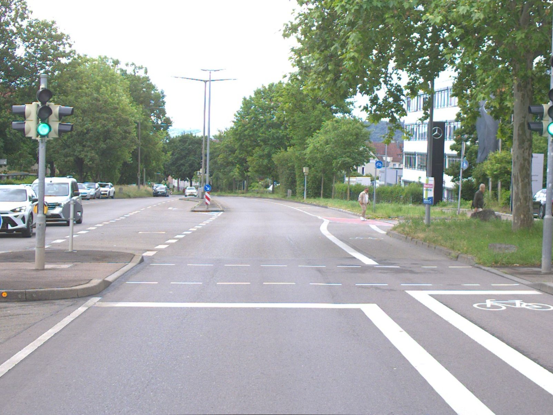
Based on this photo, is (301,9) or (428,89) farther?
(428,89)

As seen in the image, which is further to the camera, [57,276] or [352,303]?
[57,276]

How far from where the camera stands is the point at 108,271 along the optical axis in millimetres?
19212

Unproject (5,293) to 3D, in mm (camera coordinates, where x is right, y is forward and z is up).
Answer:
(-3490, 15212, -1093)

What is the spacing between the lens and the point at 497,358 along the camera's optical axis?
10.6 meters

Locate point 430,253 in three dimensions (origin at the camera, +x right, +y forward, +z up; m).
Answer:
(3.41, 26.31, -1.01)

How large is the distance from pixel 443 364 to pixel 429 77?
84.0 ft

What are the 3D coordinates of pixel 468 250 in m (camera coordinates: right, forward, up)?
(4.00, 24.70, -0.88)

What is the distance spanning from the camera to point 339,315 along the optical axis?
13825mm

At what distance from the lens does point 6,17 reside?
77583 millimetres

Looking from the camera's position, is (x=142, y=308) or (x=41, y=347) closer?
(x=41, y=347)

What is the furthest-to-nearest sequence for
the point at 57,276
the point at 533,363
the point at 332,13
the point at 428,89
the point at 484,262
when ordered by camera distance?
the point at 428,89
the point at 332,13
the point at 484,262
the point at 57,276
the point at 533,363

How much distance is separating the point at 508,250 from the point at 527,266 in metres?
1.17

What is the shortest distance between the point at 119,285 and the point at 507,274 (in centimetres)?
680

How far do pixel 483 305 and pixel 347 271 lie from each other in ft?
18.7

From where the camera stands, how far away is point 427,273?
67.3ft

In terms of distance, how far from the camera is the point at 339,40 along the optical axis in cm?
2734

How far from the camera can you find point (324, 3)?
96.3 ft

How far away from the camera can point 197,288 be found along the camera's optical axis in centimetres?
1714

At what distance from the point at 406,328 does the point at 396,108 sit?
2227cm

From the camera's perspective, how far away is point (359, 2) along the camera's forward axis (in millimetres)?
23263

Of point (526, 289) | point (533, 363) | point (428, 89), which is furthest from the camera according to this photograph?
point (428, 89)

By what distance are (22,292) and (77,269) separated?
4.60m
